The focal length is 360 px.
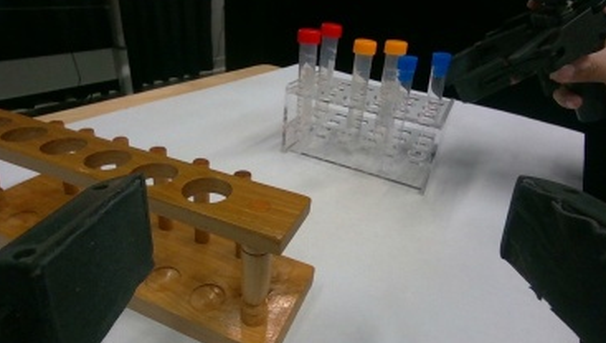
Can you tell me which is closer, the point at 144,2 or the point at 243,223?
the point at 243,223

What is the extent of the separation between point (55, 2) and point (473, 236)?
2.104 m

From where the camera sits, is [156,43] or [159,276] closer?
[159,276]

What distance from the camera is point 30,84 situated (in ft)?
4.866

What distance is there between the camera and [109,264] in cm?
7.1

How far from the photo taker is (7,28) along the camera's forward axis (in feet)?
5.254

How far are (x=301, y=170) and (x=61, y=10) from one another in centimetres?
199.1

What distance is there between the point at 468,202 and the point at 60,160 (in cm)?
31.9

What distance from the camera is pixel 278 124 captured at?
0.459 metres

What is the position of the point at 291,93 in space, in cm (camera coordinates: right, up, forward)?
(-1.2, 7.8, 35.7)

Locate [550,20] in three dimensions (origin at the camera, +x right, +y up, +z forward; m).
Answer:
(0.210, 0.128, 0.309)

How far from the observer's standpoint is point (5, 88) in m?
1.422

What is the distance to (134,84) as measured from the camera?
2.300 metres

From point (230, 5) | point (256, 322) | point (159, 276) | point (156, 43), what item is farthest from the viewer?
point (156, 43)

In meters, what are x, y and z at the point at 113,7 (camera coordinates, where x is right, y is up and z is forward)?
(-0.852, 0.737, 1.575)

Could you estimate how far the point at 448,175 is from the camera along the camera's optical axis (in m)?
0.376

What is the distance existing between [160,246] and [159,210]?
0.269ft

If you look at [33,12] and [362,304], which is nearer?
[362,304]

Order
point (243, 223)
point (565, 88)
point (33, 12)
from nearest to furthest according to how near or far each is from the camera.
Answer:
point (243, 223) → point (565, 88) → point (33, 12)

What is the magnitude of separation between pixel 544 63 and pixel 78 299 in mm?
343

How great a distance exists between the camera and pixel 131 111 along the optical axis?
45.9 cm

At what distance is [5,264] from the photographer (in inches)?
2.03

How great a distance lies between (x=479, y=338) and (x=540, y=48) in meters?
0.228
